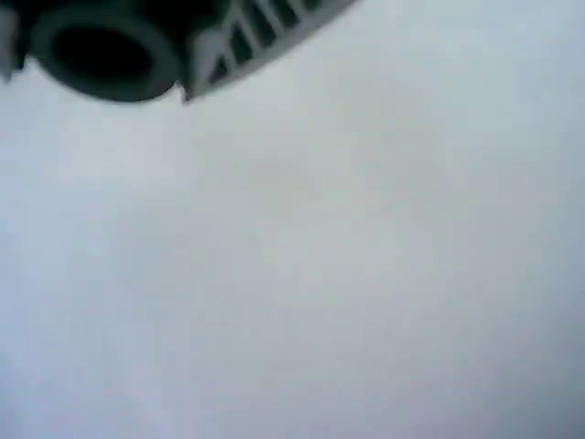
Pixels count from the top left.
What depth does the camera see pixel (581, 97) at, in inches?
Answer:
Its depth is about 5.5 in.
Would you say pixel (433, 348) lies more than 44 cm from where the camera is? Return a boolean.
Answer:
False
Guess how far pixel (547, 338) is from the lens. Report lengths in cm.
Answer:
Estimated at 18.3 cm.
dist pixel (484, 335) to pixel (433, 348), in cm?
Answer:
I'd say 2.3 cm.
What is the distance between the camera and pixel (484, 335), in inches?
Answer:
Pixel (484, 335) sits about 7.3 in away.
